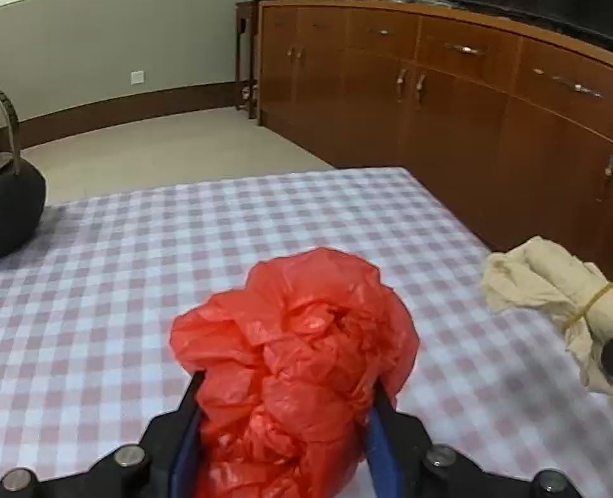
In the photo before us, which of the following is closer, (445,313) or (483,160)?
(445,313)

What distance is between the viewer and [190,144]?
1.927 m

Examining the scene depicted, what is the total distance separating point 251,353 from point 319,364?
19mm

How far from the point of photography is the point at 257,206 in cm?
42.9

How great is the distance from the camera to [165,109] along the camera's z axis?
235.8 centimetres

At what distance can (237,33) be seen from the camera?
7.319ft

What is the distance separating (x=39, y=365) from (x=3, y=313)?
86 mm

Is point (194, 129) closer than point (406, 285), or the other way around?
point (406, 285)

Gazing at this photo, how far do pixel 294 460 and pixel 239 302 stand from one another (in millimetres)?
47

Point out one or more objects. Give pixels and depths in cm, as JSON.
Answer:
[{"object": "checked tablecloth", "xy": [40, 359], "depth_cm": 23.0}, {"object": "crumpled red plastic bag", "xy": [295, 359], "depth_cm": 9.2}, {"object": "long wooden sideboard", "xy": [518, 117], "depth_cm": 90.3}]

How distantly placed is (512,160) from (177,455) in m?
1.114

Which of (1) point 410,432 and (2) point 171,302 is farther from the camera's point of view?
(2) point 171,302

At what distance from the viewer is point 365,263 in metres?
0.121

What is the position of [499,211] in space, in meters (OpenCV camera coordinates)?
(0.567, -0.118, 1.041)

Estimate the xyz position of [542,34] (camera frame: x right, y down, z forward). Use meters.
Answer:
(0.605, -0.559, 0.749)

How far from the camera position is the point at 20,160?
0.310m

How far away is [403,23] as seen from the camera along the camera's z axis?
1.135 m

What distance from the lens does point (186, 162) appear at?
1725mm
